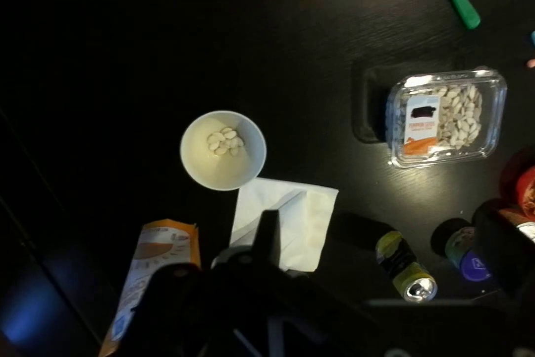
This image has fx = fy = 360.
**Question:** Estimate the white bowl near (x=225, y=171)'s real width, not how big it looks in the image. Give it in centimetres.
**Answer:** 11.7

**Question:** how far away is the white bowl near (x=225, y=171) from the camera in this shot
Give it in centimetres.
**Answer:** 54.8

